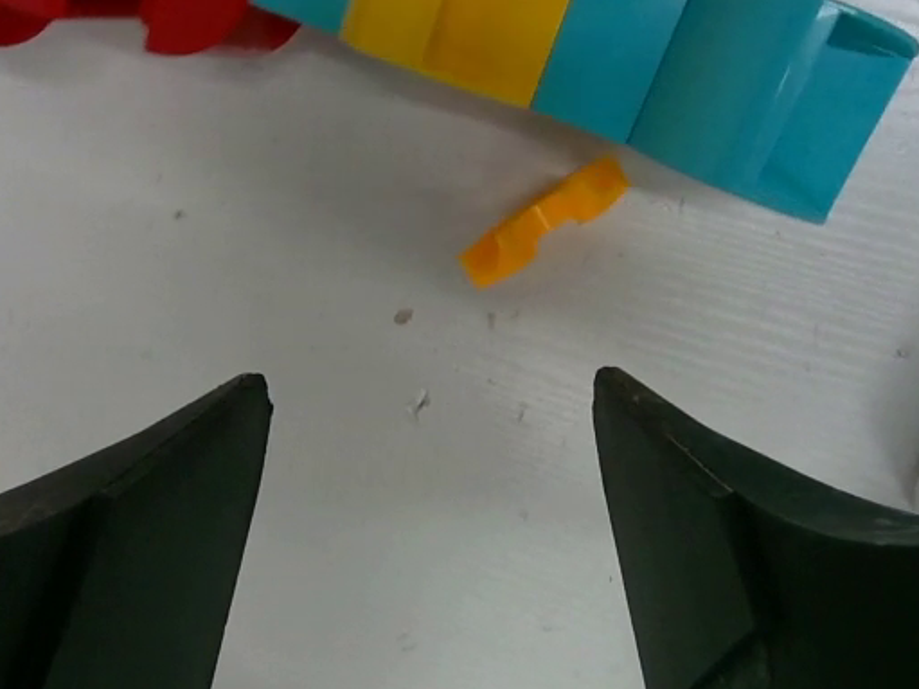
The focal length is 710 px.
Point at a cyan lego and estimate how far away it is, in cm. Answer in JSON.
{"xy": [777, 81], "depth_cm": 10.9}
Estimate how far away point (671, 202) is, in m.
0.176
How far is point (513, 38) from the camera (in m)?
0.124
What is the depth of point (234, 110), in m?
0.189
